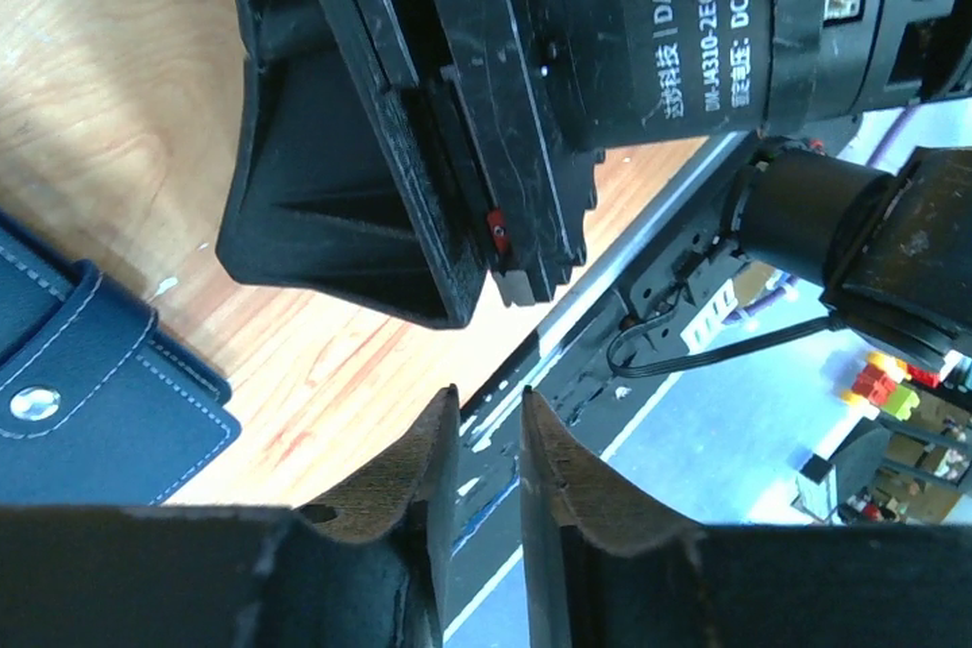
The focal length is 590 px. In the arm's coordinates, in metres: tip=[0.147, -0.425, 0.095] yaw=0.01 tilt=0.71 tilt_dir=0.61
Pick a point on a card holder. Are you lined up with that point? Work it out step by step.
Card holder: at (69, 412)
Where the gripper would land, going straight down: (355, 282)
Offset right in the image ≈ -0.089 m
Offset up in the image ≈ -0.005 m
Image right, in the arm's axes = (cos(yaw), sin(yaw)) = (cos(0.01), sin(0.01)) = (1.000, 0.010)
Image up, in the arm's axes = (-sin(yaw), cos(yaw)) = (-0.010, 1.000)
Move = offset right × image right + offset up × image up = -0.089 × (1.000, 0.010) + (-0.005) × (-0.010, 1.000) = (-0.089, -0.006) m
New position = tip + move = (0.147, -0.425) + (-0.089, -0.006) = (0.058, -0.431) m
Distance to move = √((-0.089)² + (-0.006)²) = 0.089 m
Lined up (within 0.02 m)? 0.089 ≥ 0.02, so no
